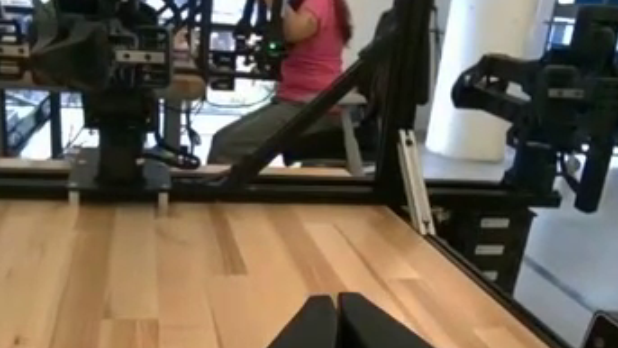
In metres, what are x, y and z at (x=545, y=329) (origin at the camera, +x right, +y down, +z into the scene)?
(0.205, 0.136, 0.509)

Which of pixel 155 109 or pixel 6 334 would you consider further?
pixel 155 109

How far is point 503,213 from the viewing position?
0.875 meters

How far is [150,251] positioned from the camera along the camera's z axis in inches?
23.19

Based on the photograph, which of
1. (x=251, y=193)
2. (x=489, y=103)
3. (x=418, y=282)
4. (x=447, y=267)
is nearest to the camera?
(x=418, y=282)

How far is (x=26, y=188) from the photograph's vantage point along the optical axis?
697mm

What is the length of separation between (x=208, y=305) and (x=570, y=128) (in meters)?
0.581

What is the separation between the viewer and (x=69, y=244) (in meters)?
0.582

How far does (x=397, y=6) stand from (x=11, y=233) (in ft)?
1.756

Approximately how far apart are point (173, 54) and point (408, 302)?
33.2 centimetres

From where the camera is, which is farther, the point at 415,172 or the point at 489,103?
the point at 489,103

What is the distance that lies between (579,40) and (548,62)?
45 millimetres

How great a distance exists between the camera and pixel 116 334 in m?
0.432

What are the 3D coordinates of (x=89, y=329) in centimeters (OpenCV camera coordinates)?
(-17.1, 12.0, 43.6)

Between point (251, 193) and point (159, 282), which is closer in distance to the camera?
point (159, 282)

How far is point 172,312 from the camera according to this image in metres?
0.476

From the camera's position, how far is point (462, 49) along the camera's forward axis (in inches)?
181.98

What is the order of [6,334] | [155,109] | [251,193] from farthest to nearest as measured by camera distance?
1. [251,193]
2. [155,109]
3. [6,334]

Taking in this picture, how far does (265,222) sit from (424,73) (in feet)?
0.955

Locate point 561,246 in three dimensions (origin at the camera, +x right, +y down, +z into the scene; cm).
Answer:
(134.1, 38.9, 315.1)

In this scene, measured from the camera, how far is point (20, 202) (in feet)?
2.231

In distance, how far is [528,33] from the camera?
4.638 metres

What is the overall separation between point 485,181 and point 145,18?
0.564m
